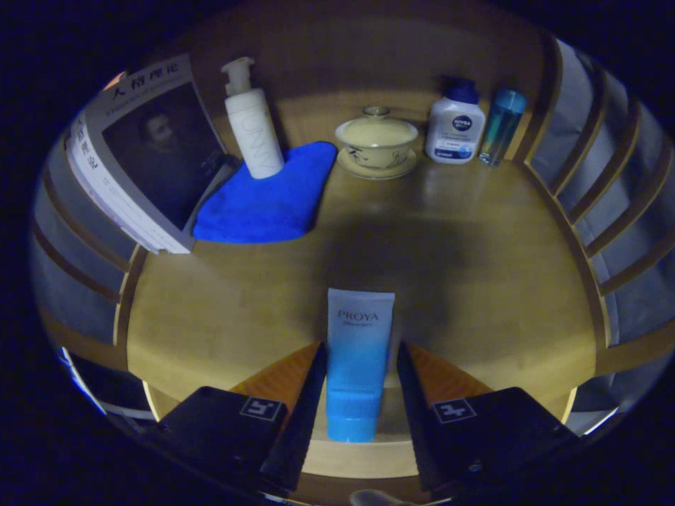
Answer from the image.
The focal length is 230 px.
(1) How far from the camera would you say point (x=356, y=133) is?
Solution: 17.9 centimeters
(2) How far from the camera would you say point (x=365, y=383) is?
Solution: 10.5 centimeters
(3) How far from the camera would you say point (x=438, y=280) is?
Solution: 15.6 centimeters
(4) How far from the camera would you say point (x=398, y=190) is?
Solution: 21.6 centimeters
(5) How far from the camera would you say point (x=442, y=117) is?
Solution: 17.2 centimeters
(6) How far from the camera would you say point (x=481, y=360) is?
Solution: 11.5 centimeters
